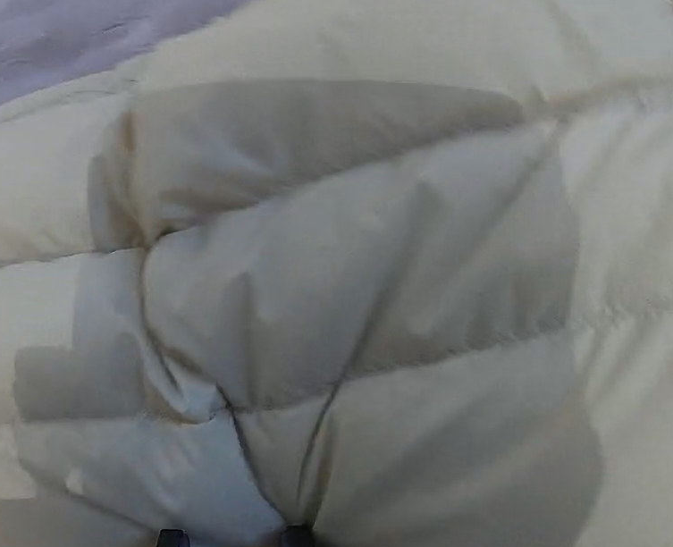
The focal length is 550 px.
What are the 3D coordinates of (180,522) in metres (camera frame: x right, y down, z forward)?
(-0.034, 0.054, 0.108)

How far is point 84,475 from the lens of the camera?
0.366 ft

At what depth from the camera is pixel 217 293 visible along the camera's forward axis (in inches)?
4.56

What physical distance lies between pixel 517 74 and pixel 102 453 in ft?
0.417

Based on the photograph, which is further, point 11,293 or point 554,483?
point 11,293

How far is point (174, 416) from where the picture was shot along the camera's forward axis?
0.375ft

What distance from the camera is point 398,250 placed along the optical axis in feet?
0.363

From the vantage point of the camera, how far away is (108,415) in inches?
4.56

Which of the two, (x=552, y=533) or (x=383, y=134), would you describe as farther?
(x=383, y=134)

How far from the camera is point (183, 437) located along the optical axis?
0.371ft

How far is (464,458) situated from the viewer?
3.92 inches

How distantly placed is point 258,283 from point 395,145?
4.2 cm

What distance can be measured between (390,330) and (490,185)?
1.43 inches

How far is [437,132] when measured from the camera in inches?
4.53

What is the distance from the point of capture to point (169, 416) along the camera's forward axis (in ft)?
0.376

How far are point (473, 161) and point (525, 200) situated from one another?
0.043ft

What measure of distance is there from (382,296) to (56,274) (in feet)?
0.268

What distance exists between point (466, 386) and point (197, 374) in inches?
2.28

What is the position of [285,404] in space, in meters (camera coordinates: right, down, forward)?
(-0.011, 0.028, 0.113)

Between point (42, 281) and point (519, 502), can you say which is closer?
point (519, 502)

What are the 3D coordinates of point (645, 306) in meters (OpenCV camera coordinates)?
(0.064, 0.003, 0.100)
